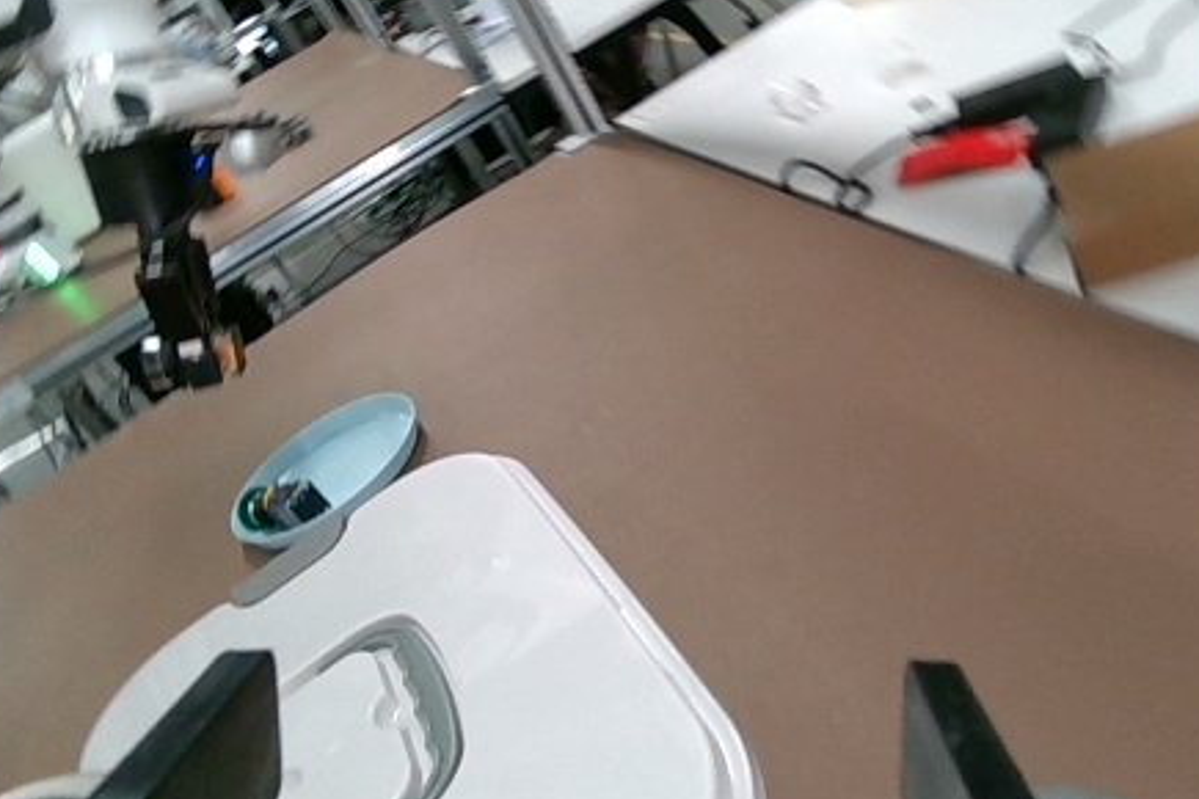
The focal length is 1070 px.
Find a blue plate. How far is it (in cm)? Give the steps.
Location: (326, 461)
Edges: (240, 543), (412, 401)
Apparent size = sqrt((412 - 240)^2 + (543 - 401)^2) = 223 px
Actual size ≈ 19.0 cm
Distance from the camera = focal length * actual size / apparent size = 1070 * 19.0 / 223 = 91.2 cm
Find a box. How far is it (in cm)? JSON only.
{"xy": [527, 786], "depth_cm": 34.7}
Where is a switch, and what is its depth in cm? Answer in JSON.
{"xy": [290, 505], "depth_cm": 90.0}
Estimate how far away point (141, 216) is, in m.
0.716
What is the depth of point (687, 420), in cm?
79.1
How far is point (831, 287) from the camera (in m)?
0.861
